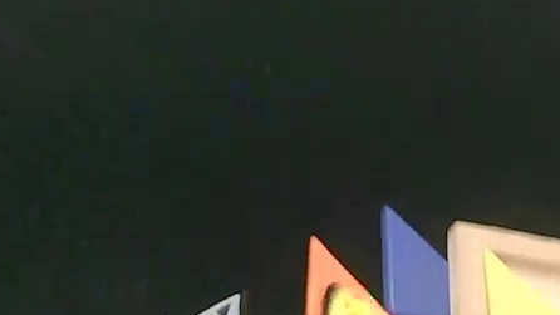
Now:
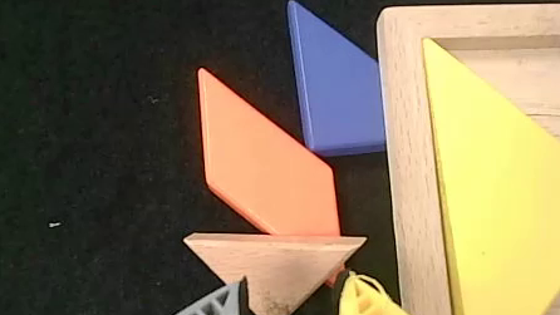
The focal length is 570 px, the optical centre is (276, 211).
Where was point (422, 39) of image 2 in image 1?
[483, 248]
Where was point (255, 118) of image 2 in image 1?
[350, 279]
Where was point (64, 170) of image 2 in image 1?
[194, 287]
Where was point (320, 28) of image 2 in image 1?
[406, 226]
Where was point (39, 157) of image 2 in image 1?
[177, 274]
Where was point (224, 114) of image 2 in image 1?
[325, 271]
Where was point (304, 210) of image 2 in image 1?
out of view
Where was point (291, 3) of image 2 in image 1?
[387, 207]
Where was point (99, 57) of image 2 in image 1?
[237, 213]
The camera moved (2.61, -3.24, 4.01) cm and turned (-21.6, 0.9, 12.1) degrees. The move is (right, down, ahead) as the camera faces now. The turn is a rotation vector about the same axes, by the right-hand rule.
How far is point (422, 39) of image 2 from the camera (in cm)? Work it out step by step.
In image 1: (483, 248)
Lens distortion: small
Corrected for the turn = (483, 248) rotated by (21.6, -0.9, -12.1) degrees = (465, -18)
Parallax in y = -18 - 39 = -57 px
Pixels from centre = -18 - 211 = -229 px
Depth = (focal length * move down - pixels from centre * move ahead) / parallax = (570 * (-3.24) - (-229) * 4.01) / (-57) = (-1846.8 - (-918.29)) / (-57) = -928.51 / (-57) = 16.3 cm
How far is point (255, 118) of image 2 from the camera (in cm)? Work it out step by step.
In image 1: (350, 279)
Lens distortion: small
Corrected for the turn = (350, 279) rotated by (21.6, -0.9, -12.1) degrees = (333, 45)
Parallax in x = 333 - 255 = 78 px
Pixels from centre = 333 - 276 = 57 px
Depth = (focal length * move right - pixels from centre * move ahead) / parallax = (570 * 2.61 - 57 * 4.01) / 78 = (1487.7 - 228.57) / 78 = 1259.13 / 78 = 16.1 cm
